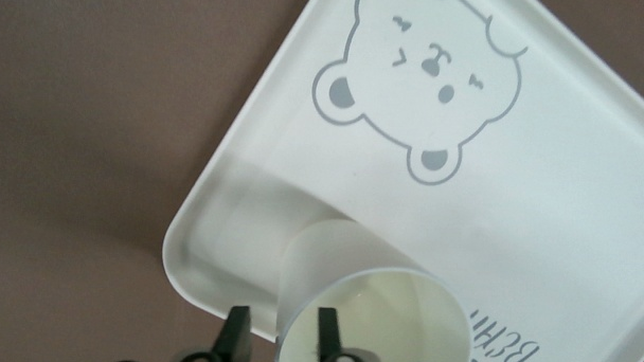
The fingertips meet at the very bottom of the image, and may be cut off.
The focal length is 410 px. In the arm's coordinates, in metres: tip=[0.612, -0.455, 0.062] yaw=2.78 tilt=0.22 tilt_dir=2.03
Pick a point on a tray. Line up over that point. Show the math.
Tray: at (560, 207)
Going straight down, the gripper lands at: (282, 345)
Offset right in the image ≈ 0.173 m
Offset up in the image ≈ 0.030 m
Image right, in the arm's axes = (cos(yaw), sin(yaw)) = (cos(2.78), sin(2.78)) = (-0.935, 0.354)
Image up, in the arm's axes = (-sin(yaw), cos(yaw)) = (-0.354, -0.935)
Move = offset right × image right + offset up × image up = 0.173 × (-0.935, 0.354) + 0.030 × (-0.354, -0.935) = (-0.172, 0.033) m
New position = tip + move = (0.612, -0.455) + (-0.172, 0.033) = (0.440, -0.422) m
Distance to move = √((-0.172)² + 0.033²) = 0.175 m
Lined up before the move (within 0.02 m)? 0.175 ≥ 0.02, so no
